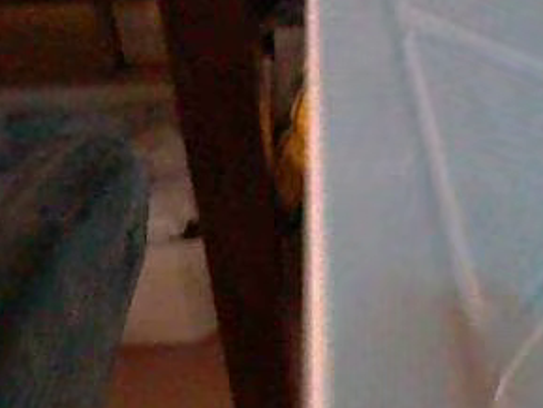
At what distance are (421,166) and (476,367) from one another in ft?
0.209

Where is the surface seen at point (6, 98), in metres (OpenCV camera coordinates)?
(-0.354, -0.143, 1.051)

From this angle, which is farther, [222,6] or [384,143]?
[222,6]

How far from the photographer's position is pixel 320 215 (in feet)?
0.601

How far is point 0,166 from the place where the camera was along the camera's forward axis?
0.987 m

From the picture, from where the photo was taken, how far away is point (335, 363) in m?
0.149

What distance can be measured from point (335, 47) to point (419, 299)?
0.112m

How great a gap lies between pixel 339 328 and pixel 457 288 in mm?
27

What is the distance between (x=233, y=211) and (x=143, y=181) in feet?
1.764

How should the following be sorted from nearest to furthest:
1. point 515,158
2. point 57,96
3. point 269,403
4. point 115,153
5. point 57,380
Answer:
point 57,380
point 115,153
point 515,158
point 269,403
point 57,96

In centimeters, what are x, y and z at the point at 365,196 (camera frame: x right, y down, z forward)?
(2.3, -0.2, 18.6)

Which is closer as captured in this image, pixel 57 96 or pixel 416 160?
pixel 416 160

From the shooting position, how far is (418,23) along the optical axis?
0.255 m

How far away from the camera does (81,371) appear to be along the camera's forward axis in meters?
0.082

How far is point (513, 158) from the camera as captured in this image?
0.629 ft

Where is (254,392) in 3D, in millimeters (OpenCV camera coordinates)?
(-16, 196, 819)

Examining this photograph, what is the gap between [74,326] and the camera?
0.079m

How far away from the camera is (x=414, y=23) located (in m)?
0.255

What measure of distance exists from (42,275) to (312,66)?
0.177 meters

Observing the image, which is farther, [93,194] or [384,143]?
[384,143]

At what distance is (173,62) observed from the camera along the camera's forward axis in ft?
1.763

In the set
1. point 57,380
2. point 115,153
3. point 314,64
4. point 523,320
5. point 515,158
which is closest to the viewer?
point 57,380

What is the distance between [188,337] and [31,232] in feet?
3.347
